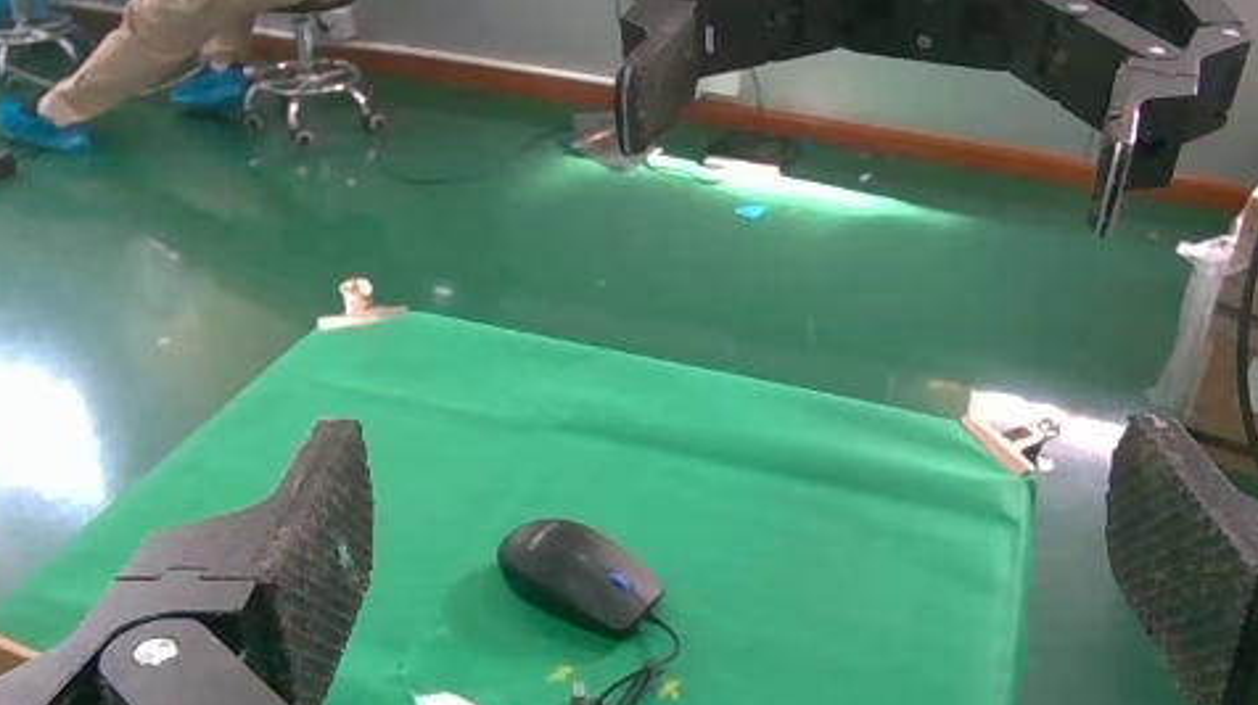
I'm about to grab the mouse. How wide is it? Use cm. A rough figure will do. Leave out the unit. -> 6
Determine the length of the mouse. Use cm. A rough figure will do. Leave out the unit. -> 10
